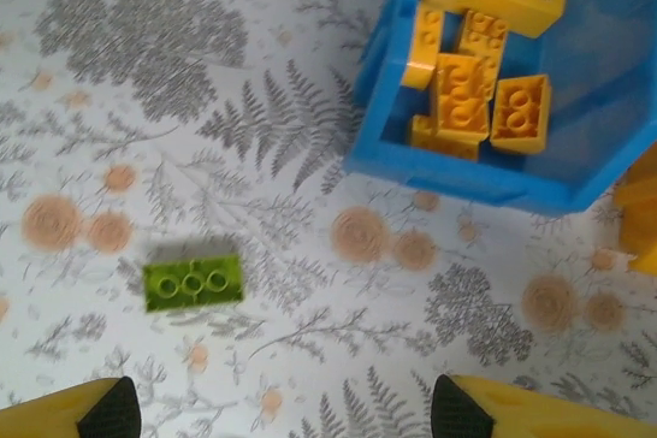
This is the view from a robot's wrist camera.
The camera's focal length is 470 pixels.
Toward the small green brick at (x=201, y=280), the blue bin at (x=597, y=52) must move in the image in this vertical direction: down.
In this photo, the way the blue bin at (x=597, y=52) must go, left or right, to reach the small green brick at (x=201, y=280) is left.
